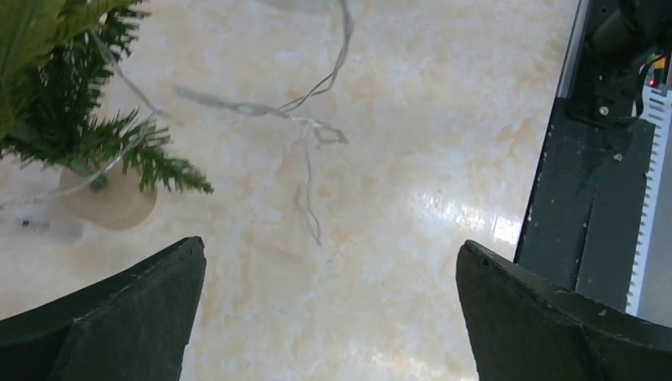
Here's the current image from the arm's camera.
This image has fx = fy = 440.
The spot at (7, 59) and the spot at (387, 58): which one is nearer to the camera? Tell me briefly. -> Going with the spot at (7, 59).
How far is the spot at (455, 9) from where the picture was taken? Answer in a sentence. -> It's 0.526 m away.
How far off is the spot at (454, 214) from whoever took this picture? Tell me briefly. -> Looks like 0.459 m.
i need the depth for the spot at (473, 224)
Tell me briefly. -> About 0.458 m.
How much distance lies between the spot at (455, 9) and the spot at (454, 214), point to point? Answer in a sentence. -> They're about 0.252 m apart.
What's the range from the camera to the spot at (636, 49)? Answer in a sentence. -> I'd estimate 0.461 m.
Is the separation between the spot at (512, 252) and the camera under 0.2 m? -> No
